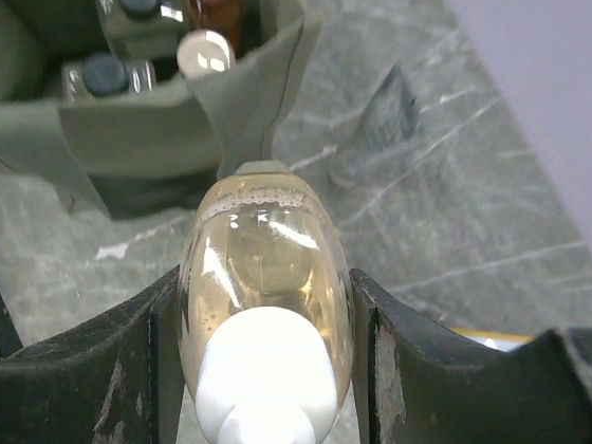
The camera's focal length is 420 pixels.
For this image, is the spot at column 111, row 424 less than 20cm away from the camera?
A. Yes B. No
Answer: A.
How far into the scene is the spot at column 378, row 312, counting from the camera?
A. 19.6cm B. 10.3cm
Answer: B.
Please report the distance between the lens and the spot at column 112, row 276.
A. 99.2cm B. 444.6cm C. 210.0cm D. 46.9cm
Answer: D.
